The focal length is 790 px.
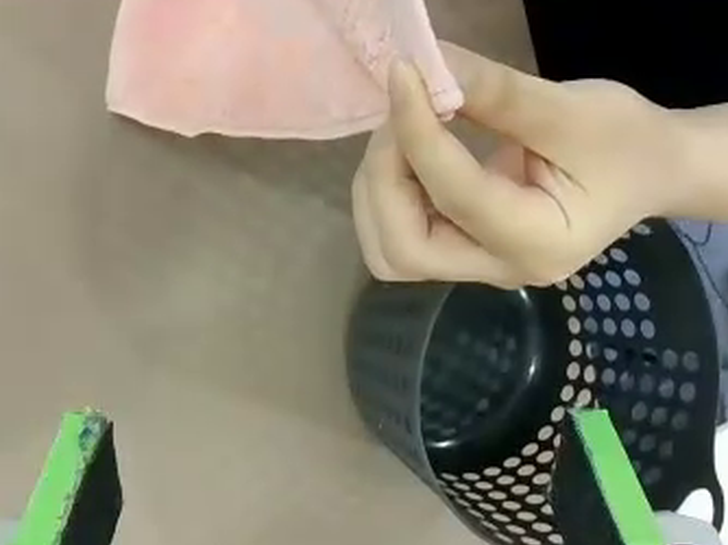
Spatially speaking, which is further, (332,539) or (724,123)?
(332,539)

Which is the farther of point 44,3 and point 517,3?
point 517,3

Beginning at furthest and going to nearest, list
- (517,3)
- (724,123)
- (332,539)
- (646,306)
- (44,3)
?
(517,3)
(332,539)
(646,306)
(44,3)
(724,123)

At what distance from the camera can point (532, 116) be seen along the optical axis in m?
0.264

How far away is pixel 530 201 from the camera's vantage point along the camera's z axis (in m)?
0.270

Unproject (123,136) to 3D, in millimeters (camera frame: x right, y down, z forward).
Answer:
(-182, -102, 571)

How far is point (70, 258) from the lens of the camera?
0.559 meters

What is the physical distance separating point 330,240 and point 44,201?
0.227m

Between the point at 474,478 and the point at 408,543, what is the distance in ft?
0.291

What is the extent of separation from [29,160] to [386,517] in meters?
0.414

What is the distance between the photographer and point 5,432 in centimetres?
54.2

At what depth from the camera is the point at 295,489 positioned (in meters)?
0.627

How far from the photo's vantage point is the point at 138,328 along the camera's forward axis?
57.9 centimetres

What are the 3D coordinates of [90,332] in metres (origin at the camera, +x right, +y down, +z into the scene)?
(-0.204, 0.046, 0.565)

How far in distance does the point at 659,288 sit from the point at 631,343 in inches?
2.48

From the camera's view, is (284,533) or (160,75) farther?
(284,533)

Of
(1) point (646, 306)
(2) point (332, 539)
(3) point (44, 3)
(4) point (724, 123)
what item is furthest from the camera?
(2) point (332, 539)

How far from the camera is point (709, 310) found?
54.9 centimetres

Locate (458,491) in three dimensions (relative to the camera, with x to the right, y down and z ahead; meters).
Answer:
(0.077, 0.175, 0.611)

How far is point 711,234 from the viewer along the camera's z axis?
1978 mm

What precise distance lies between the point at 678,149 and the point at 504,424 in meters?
0.434

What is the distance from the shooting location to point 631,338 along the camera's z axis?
0.617 metres

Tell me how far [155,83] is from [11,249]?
0.166 meters
